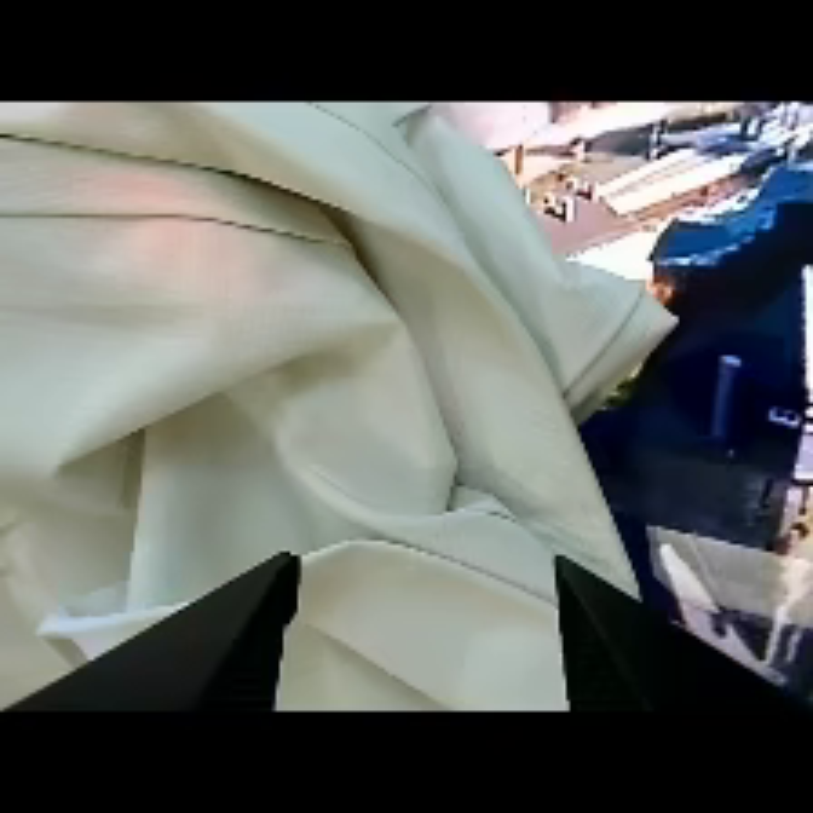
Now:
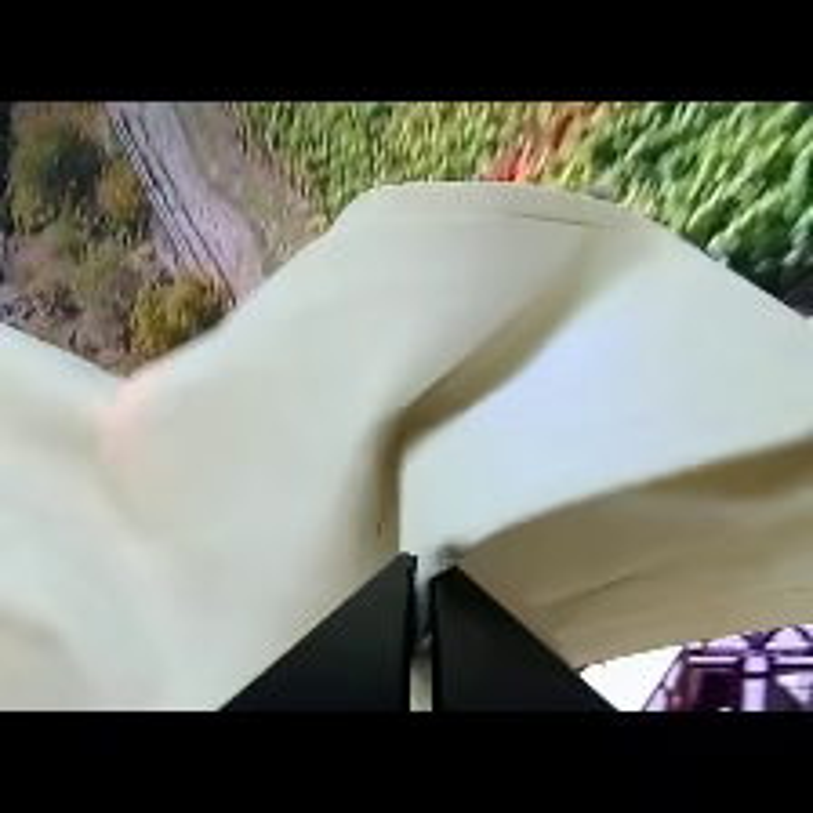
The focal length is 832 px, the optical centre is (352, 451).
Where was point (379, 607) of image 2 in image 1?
on the gripper
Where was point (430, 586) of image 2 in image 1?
on the gripper
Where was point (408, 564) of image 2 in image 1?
on the gripper
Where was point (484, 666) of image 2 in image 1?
on the gripper
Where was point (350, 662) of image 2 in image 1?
on the gripper
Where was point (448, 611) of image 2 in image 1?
on the gripper
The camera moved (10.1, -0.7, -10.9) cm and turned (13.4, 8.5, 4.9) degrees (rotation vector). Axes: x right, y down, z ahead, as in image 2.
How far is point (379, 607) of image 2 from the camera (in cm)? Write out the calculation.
Same point in image 1: it moves with the camera, so can't triangulate
Depth by eye ≈ 13.6 cm
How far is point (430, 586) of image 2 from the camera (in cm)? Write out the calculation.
Same point in image 1: it moves with the camera, so can't triangulate
Depth by eye ≈ 14.7 cm
